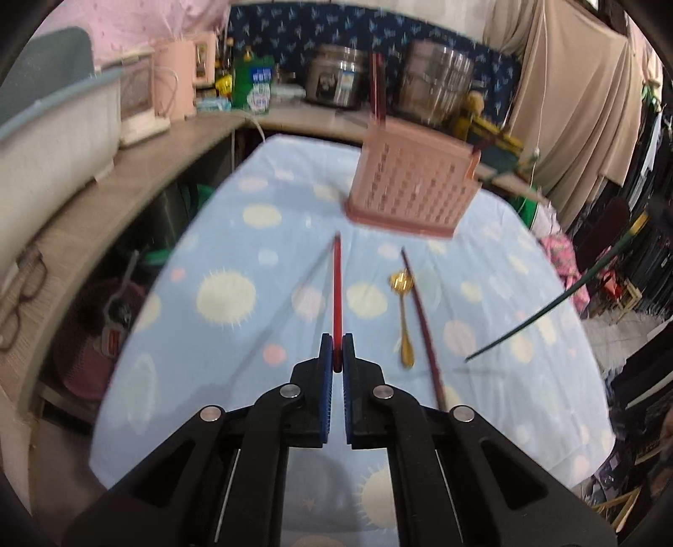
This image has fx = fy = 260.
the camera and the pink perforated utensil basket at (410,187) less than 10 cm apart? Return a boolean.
false

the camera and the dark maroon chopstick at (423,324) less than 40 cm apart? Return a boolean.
true

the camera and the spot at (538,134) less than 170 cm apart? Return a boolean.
true

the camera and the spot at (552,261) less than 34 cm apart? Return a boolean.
false

